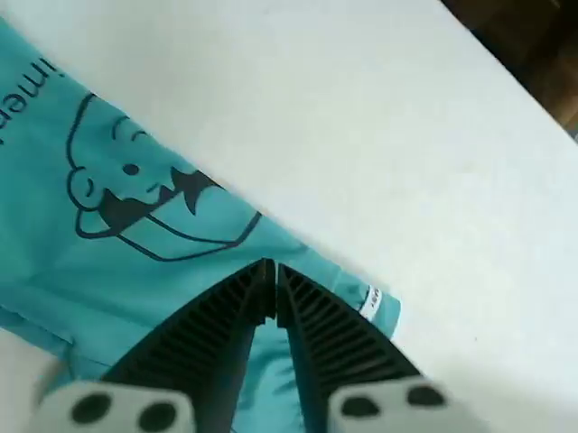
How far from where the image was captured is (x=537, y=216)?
1.047 ft

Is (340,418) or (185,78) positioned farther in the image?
(185,78)

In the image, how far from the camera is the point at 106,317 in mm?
243

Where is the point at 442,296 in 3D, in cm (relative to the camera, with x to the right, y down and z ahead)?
(10.5, 5.7, 29.4)

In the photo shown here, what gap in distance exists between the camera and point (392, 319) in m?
0.276

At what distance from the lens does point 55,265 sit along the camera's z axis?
0.244m

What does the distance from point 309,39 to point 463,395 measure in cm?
27.9

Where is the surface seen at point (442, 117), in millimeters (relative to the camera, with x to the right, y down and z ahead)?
(112, -76, 314)

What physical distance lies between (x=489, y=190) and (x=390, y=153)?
0.273ft

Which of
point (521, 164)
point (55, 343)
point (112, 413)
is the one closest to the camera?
point (112, 413)

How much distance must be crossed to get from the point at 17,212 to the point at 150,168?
0.266 ft

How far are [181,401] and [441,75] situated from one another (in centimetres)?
31.4

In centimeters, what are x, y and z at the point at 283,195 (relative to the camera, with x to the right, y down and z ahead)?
(-1.0, -1.5, 28.1)

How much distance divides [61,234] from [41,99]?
0.086m

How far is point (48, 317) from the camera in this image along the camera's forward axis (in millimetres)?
238

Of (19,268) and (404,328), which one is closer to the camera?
(19,268)

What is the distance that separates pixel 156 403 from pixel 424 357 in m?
0.250

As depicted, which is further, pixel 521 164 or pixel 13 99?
pixel 521 164

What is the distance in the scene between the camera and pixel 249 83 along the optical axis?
287 mm

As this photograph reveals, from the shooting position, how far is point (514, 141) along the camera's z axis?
32.4 centimetres

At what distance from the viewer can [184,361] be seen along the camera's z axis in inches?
3.48

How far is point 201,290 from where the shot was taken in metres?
0.257

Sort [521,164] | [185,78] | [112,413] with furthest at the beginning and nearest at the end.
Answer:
[521,164] > [185,78] > [112,413]
